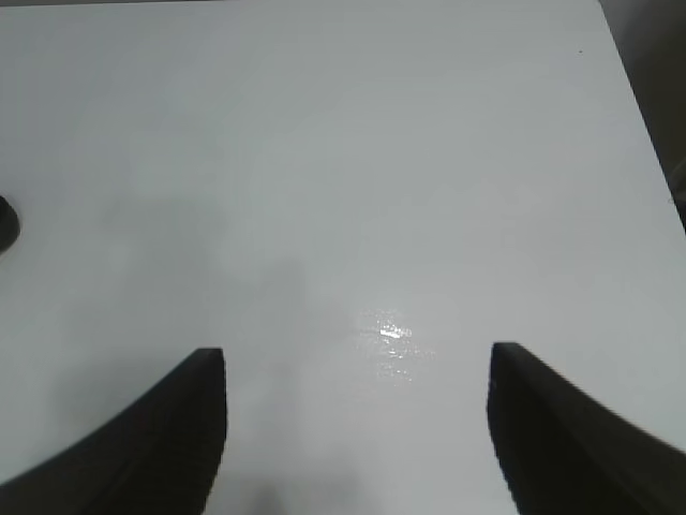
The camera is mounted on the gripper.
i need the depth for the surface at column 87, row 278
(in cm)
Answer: 39.5 centimetres.
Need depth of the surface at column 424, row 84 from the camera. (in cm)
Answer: 51.8 centimetres.
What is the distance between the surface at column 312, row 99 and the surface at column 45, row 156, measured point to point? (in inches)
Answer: 9.3 inches.
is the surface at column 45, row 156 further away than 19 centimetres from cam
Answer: Yes.
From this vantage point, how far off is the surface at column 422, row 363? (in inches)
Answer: 14.1 inches.
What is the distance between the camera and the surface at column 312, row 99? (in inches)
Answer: 19.9 inches.
